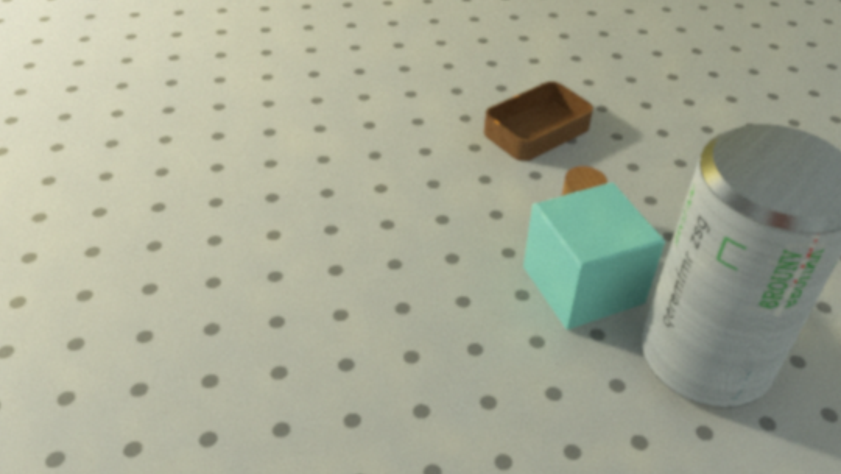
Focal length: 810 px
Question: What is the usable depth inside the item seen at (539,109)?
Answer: Around 1.5 centimeters

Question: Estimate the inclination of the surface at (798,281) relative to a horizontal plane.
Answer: Around 90 degrees

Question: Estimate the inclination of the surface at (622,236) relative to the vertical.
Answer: Around 90 degrees

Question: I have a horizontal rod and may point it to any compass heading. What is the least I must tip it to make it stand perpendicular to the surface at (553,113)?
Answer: Around 89 degrees

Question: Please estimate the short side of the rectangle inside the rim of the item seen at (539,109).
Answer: Around 3.9 centimeters

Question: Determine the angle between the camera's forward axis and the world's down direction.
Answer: Around 46 degrees

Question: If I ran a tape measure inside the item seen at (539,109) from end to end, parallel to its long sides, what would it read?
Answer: Around 6.2 centimeters

